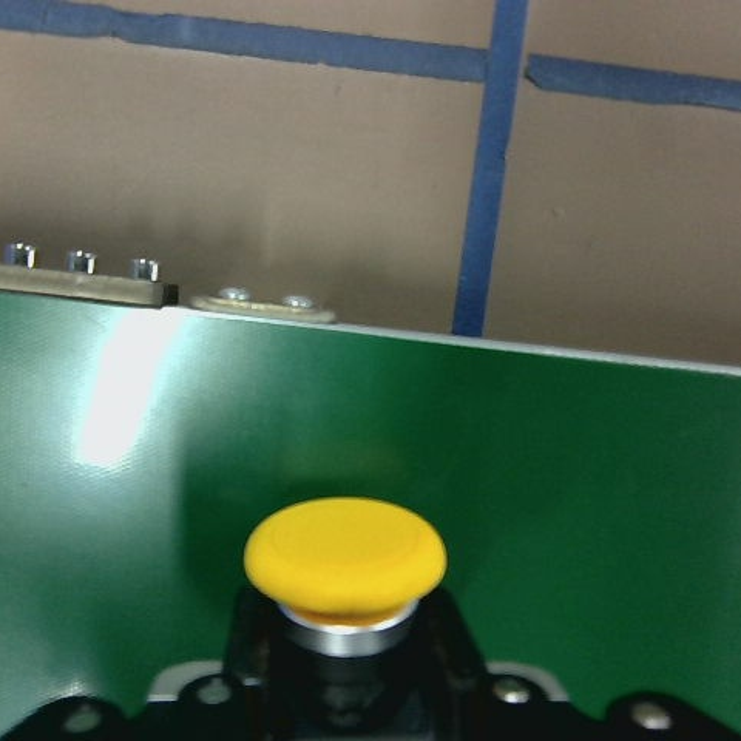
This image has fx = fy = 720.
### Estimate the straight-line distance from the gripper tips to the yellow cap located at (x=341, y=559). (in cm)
2.6 centimeters

